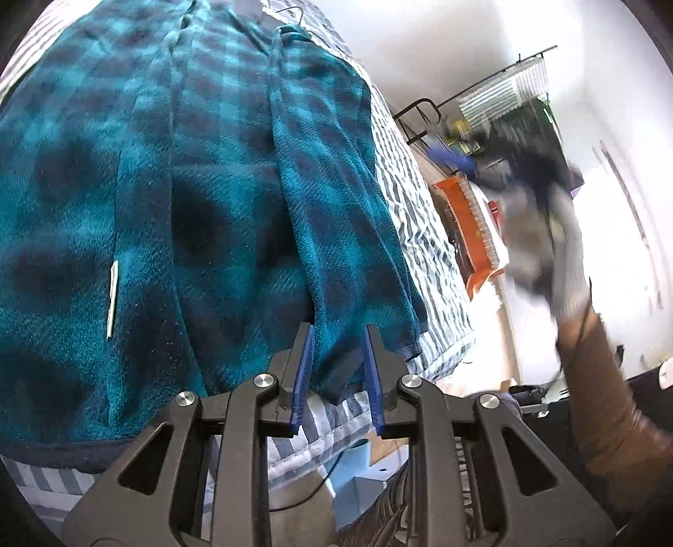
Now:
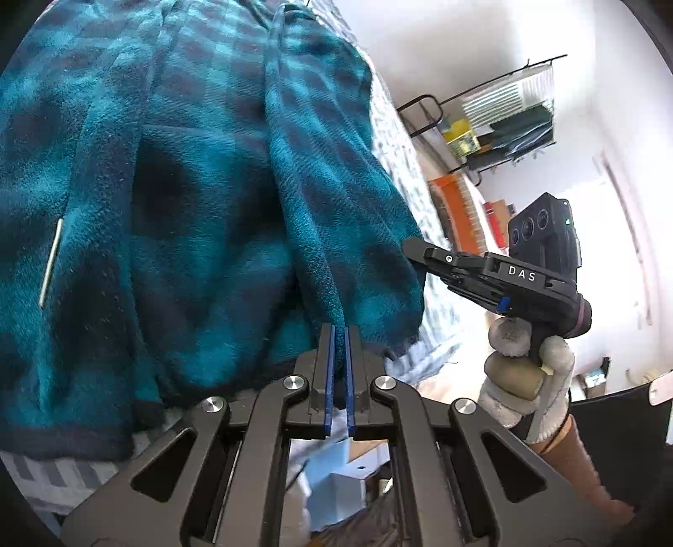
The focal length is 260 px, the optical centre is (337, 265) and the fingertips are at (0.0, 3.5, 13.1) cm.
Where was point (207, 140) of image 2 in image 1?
[231, 178]
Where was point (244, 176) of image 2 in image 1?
[266, 207]
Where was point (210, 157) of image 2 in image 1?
[236, 193]
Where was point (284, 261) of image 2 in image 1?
[302, 281]
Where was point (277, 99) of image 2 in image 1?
[284, 130]
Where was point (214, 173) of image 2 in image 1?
[241, 207]
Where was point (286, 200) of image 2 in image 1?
[295, 225]
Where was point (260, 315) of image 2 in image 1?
[288, 330]
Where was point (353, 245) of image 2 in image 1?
[357, 263]
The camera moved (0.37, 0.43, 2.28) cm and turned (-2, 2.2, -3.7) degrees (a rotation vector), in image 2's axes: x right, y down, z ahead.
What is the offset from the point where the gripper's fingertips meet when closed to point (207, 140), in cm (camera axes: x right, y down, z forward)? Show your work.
Match in image 1: (231, 178)
Lens distortion: too large to triangulate
Depth by eye ≈ 11.6 cm
Right of the camera ≈ -7.0 cm
Down from the camera ≈ -6.7 cm
From the fingertips = (right, down, depth) - fingertips = (-7.0, -6.7, 11.6) - (0.0, 3.5, 13.1) = (-7.0, -10.2, -1.5) cm
Would closing now pinch that exact spot? no
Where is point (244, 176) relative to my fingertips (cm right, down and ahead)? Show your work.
Match in image 1: (266, 207)
Lens distortion: too large to triangulate
Depth by eye ≈ 13.1 cm
Right of the camera ≈ -5.1 cm
Down from the camera ≈ -4.9 cm
From the fingertips = (right, down, depth) - fingertips = (-5.1, -4.9, 13.1) - (0.0, 3.5, 13.1) = (-5.1, -8.4, 0.0) cm
Would closing now pinch that exact spot? no
